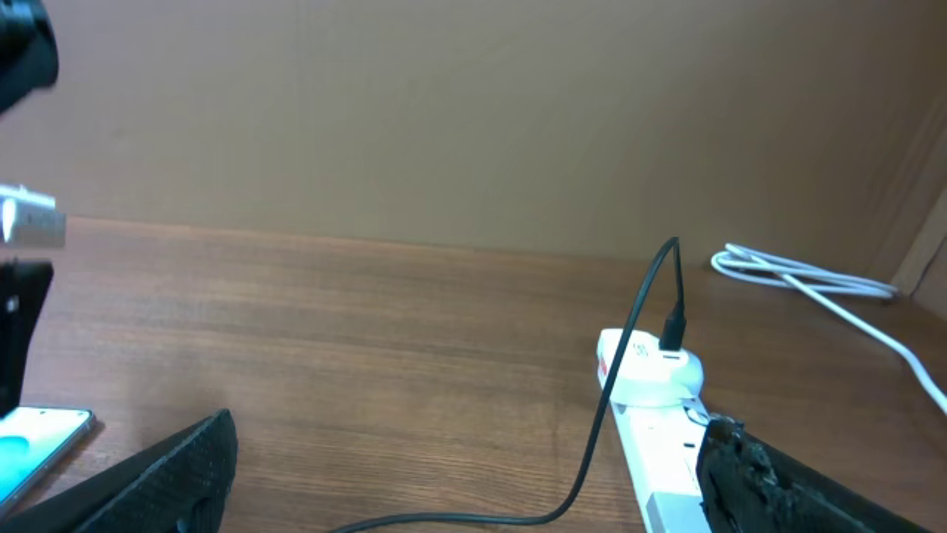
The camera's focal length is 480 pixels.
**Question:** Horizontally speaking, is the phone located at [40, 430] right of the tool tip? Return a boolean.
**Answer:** false

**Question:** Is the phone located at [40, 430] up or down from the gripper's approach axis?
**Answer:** down

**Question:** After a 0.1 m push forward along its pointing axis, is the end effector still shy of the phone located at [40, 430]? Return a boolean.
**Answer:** true

